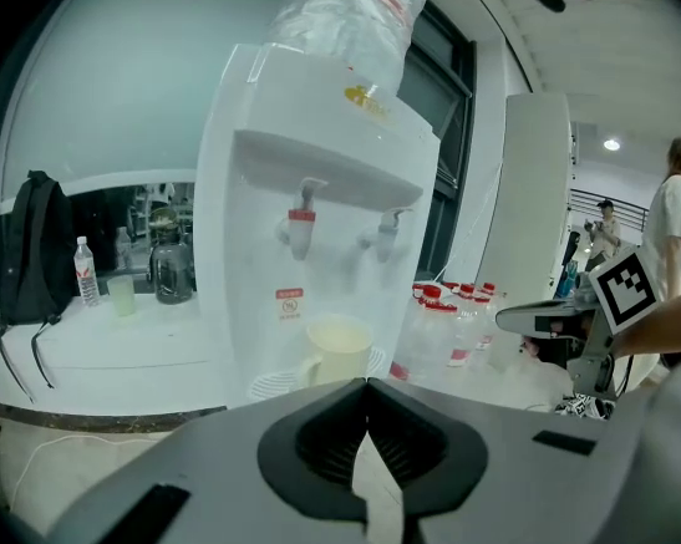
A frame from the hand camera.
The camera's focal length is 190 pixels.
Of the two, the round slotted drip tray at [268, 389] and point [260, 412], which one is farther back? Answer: round slotted drip tray at [268, 389]
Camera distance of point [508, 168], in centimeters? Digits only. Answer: 81.6
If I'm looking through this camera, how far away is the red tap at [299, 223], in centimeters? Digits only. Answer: 16.7
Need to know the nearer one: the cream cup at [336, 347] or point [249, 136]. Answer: point [249, 136]
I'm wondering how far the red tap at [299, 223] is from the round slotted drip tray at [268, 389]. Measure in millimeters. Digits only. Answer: 211
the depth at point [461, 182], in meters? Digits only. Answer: 1.099
